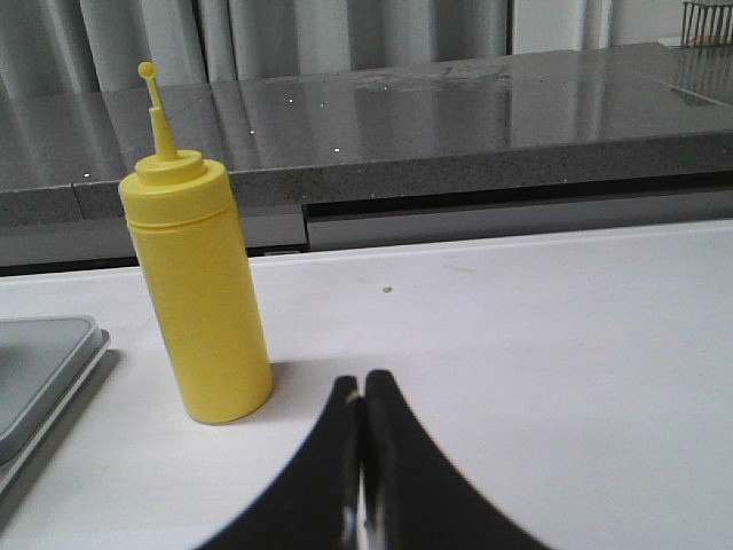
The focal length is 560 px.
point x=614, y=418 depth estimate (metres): 0.342
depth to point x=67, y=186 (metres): 0.555
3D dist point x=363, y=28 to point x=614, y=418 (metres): 0.898
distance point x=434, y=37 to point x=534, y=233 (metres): 0.588
